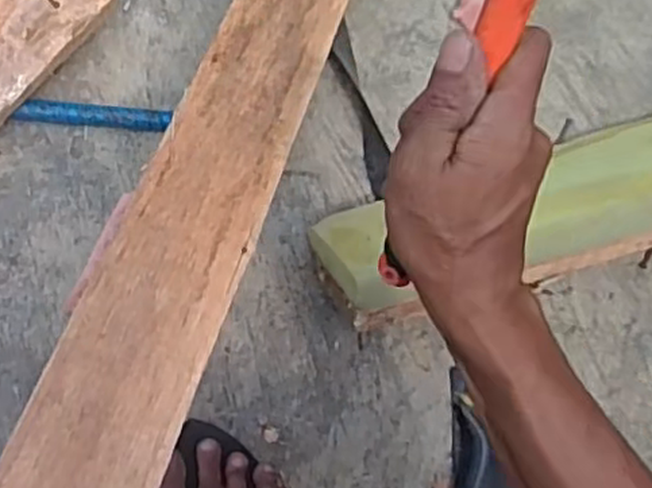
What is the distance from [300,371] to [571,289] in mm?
252

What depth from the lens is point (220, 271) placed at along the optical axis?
17.22 inches

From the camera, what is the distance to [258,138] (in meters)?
0.488

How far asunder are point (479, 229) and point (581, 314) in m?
0.394

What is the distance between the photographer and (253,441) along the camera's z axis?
62.5 centimetres

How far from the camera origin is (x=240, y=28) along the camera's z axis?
51.7 centimetres

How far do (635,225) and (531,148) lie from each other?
1.000 feet

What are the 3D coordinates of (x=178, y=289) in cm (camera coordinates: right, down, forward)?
(-8.4, 2.5, 42.2)

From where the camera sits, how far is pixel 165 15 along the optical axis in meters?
0.635

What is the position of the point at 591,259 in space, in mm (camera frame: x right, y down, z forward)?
(202, 12, 625)

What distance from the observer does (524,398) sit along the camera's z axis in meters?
0.358

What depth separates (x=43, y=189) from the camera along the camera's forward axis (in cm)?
60.3

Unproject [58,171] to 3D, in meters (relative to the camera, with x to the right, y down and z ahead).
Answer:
(-0.220, -0.059, 0.607)

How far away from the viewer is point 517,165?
0.346m

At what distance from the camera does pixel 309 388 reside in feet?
2.109

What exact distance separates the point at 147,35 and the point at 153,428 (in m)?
0.370
